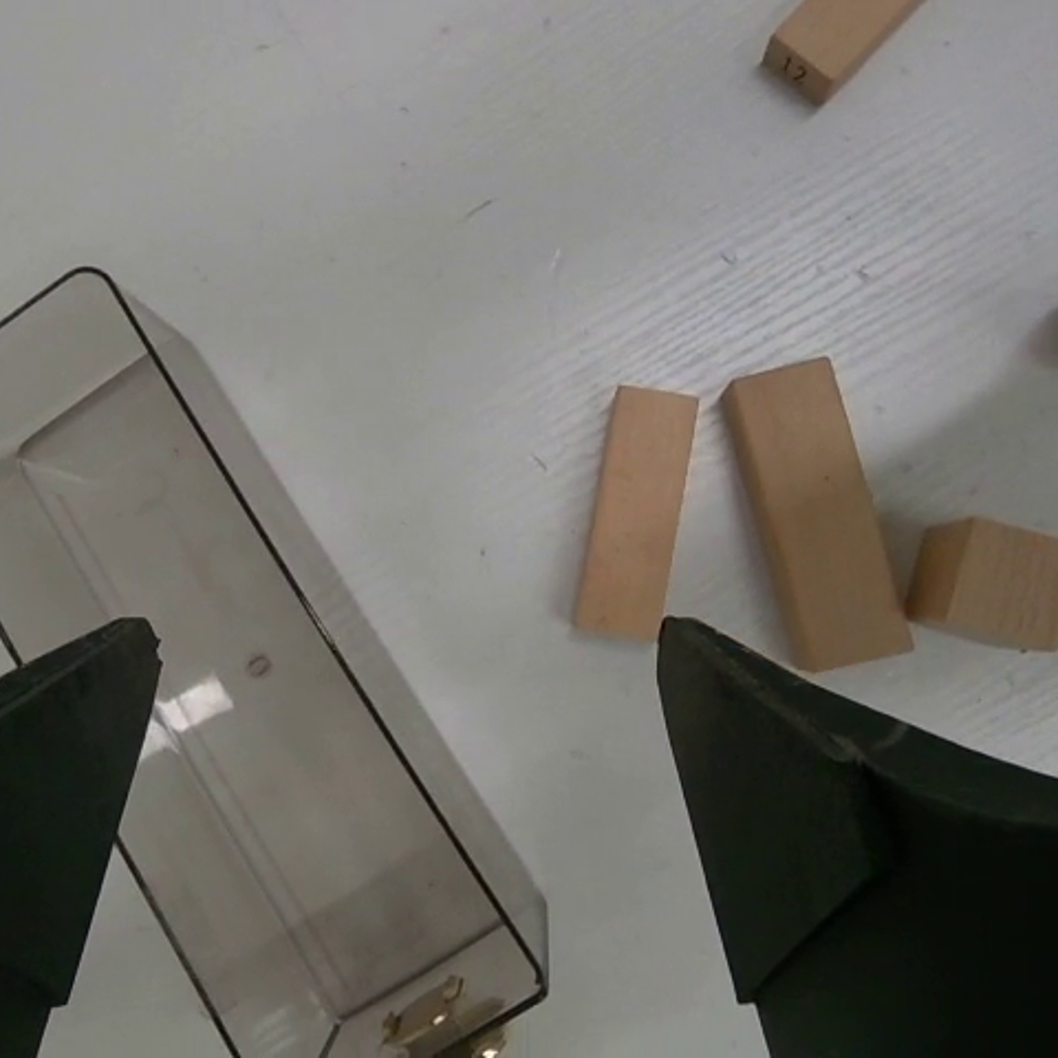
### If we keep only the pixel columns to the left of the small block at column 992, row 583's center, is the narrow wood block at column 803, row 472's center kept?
yes

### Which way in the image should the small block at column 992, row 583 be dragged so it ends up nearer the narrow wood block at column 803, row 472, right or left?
left

